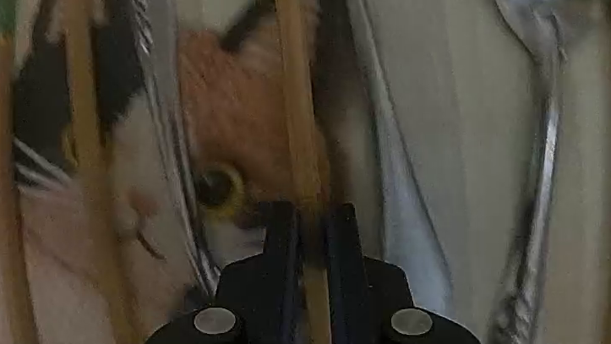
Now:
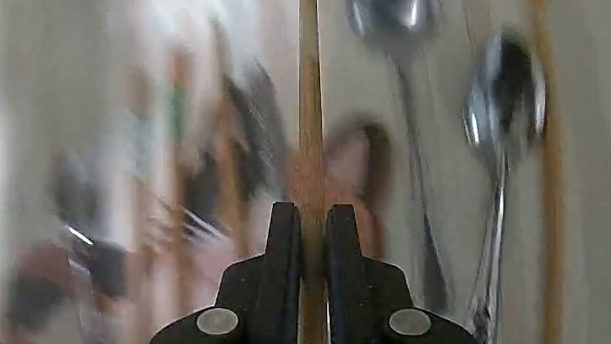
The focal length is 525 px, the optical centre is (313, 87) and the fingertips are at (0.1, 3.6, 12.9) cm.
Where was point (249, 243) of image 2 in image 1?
[116, 186]
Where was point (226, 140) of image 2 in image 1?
[82, 22]
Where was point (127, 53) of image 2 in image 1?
out of view
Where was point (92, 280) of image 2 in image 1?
out of view
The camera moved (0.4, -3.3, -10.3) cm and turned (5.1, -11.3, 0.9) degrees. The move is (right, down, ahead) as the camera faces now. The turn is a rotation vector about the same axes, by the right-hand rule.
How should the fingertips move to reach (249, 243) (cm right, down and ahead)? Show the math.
Match in image 1: (116, 186)
Lens distortion: too large to triangulate
Estimated depth ~ 24.8 cm
Right of the camera ~ -3.1 cm
Down from the camera ~ 7.7 cm
From the fingertips = (right, down, depth) - fingertips = (-3.1, 7.7, 24.8) - (0.1, 3.6, 12.9) = (-3.2, 4.1, 11.9) cm
If I closed now, would that point be between the fingertips? no
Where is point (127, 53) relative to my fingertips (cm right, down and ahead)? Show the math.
Match in image 1: out of view, so can't triangulate
Estimated depth ~ 28.0 cm
Right of the camera ~ -10.4 cm
Down from the camera ~ -1.9 cm
From the fingertips = (right, down, depth) - fingertips = (-10.4, -1.9, 28.0) - (0.1, 3.6, 12.9) = (-10.5, -5.5, 15.1) cm
If I closed now, would that point be between the fingertips? no
